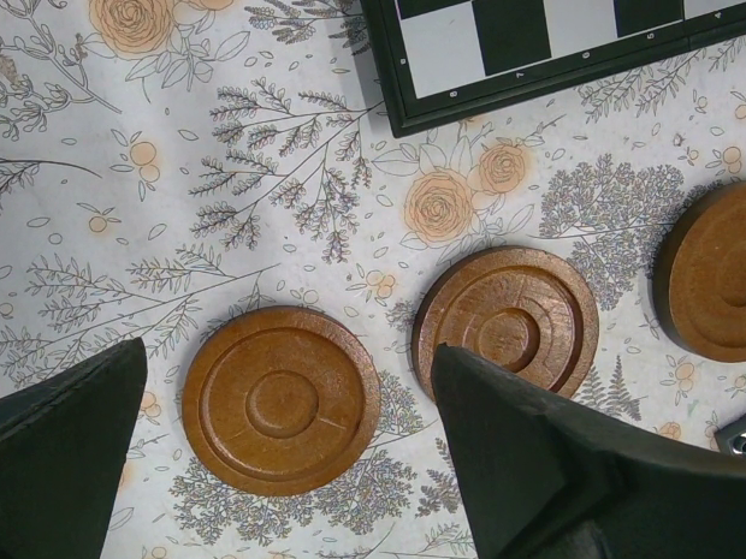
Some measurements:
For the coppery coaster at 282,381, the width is 0.11m.
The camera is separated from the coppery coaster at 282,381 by 0.28m.
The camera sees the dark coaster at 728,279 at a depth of 0.31m.
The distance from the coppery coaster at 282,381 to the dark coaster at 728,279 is 0.27m.
